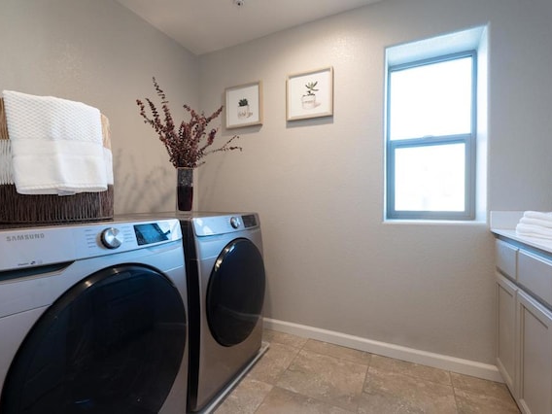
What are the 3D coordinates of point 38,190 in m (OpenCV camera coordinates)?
(-0.74, -0.05, 0.78)

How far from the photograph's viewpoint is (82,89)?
1416 mm

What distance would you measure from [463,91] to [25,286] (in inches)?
92.6

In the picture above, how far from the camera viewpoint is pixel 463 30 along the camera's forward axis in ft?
4.96

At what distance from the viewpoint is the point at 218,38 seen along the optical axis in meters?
1.99

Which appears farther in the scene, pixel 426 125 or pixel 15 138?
pixel 426 125

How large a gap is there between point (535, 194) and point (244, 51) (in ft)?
6.88

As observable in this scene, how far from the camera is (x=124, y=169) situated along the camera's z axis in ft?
5.42

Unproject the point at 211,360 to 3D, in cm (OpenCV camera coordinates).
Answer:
(-30, 72, 120)

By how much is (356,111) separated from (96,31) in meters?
1.64

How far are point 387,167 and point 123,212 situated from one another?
1.82m

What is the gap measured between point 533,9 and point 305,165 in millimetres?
1432

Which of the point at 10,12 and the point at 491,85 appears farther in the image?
the point at 491,85

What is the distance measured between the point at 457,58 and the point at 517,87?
483 mm

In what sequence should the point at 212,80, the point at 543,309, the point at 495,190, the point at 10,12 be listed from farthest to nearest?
the point at 212,80 > the point at 495,190 > the point at 10,12 > the point at 543,309

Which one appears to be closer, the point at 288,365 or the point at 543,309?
the point at 543,309

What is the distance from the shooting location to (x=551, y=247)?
0.91 meters

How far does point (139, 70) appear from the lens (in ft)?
5.68

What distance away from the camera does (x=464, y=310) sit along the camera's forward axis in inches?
60.1

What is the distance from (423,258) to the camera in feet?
5.25

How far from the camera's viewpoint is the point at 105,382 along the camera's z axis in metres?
0.74

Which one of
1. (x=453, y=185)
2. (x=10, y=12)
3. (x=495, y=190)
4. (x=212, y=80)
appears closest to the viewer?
(x=10, y=12)

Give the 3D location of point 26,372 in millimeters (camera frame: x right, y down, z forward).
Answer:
(-583, 387, 586)
